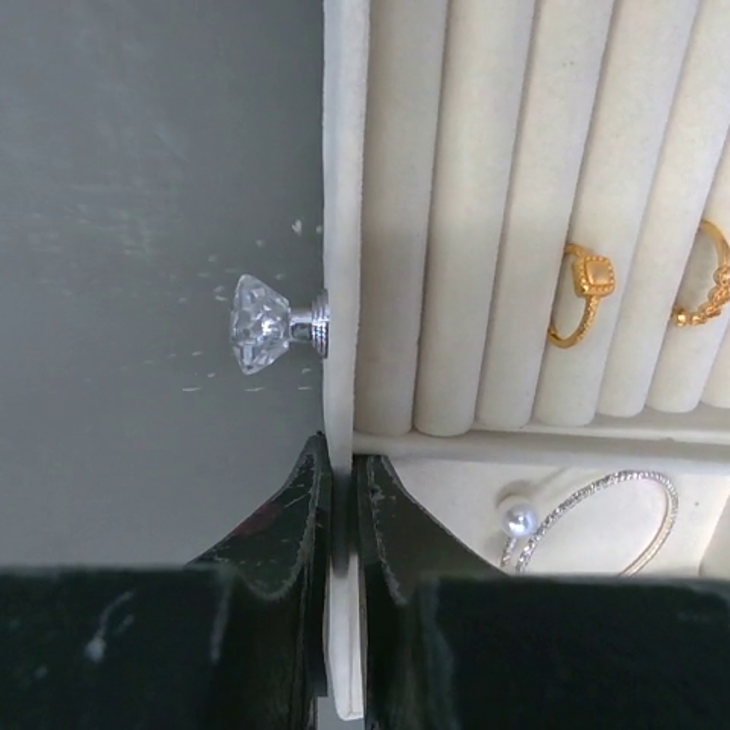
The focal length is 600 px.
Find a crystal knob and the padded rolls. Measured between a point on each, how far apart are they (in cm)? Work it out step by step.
Crystal knob: at (266, 323), depth ~ 16.2 cm
Padded rolls: at (441, 213), depth ~ 14.6 cm
Gap across the image ~ 5.2 cm
Depth gap = 16.2 - 14.6 = 1.6 cm
Total distance = sqrt(gap across the image**2 + depth gap**2) = sqrt(5.2**2 + 1.6**2) = 5.4 cm
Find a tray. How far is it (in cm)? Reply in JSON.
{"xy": [339, 152], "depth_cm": 11.3}
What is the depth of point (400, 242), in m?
0.147
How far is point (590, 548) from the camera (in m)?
0.218
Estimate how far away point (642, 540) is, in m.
0.220
